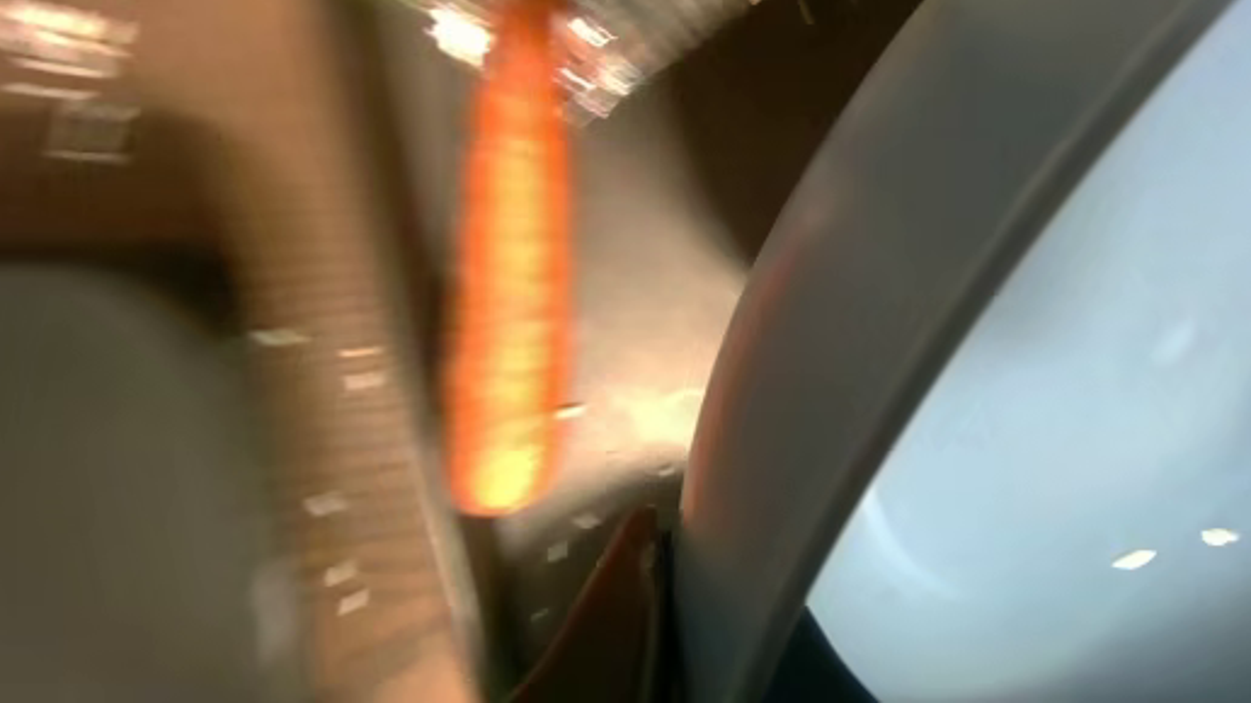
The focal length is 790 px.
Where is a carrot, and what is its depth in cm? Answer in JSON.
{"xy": [507, 364], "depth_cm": 18.0}
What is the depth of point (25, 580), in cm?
20.6
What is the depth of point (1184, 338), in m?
0.118
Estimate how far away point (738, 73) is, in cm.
19.2
